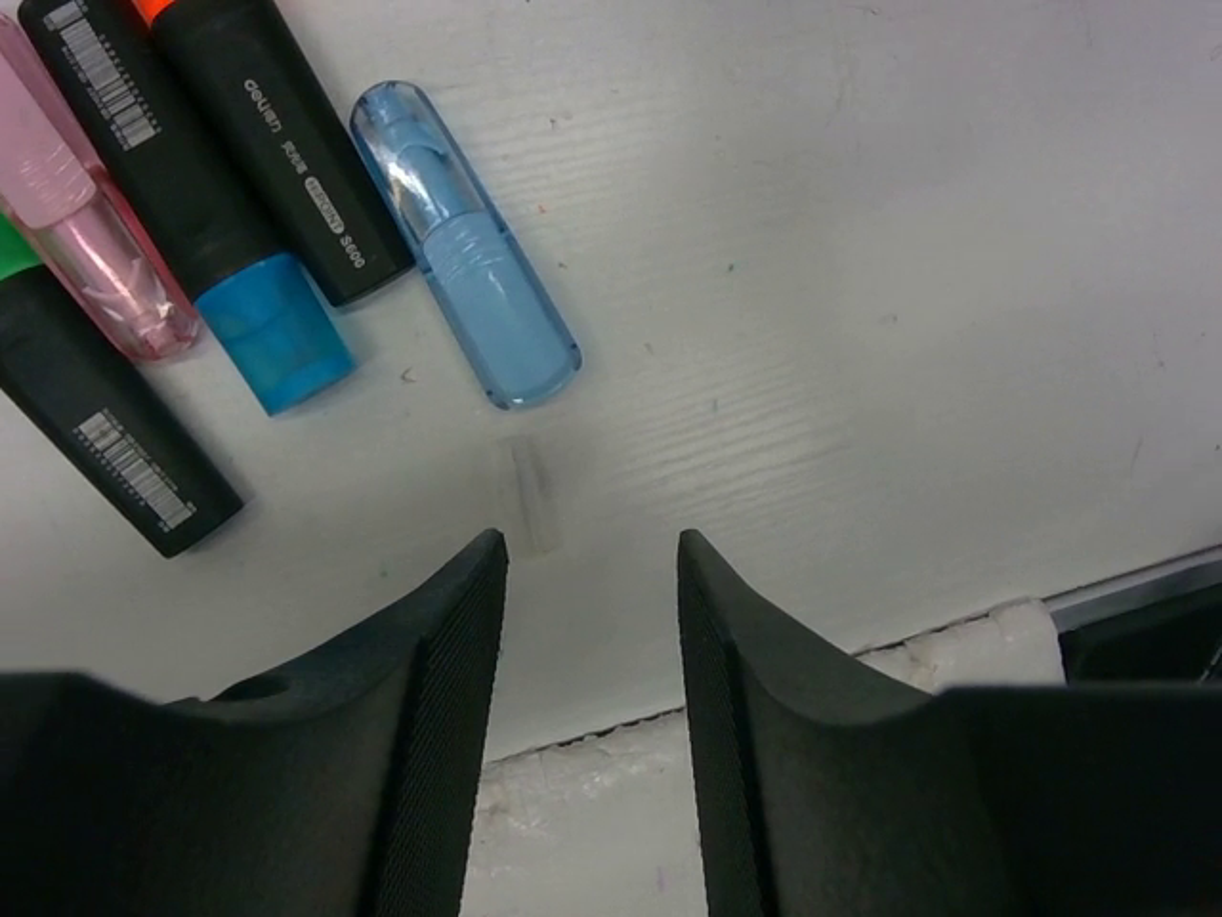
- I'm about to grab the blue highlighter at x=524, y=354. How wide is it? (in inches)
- 0.9 inches
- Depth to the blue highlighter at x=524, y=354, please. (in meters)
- 0.189 meters
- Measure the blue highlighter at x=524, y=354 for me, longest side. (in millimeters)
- 86 millimeters
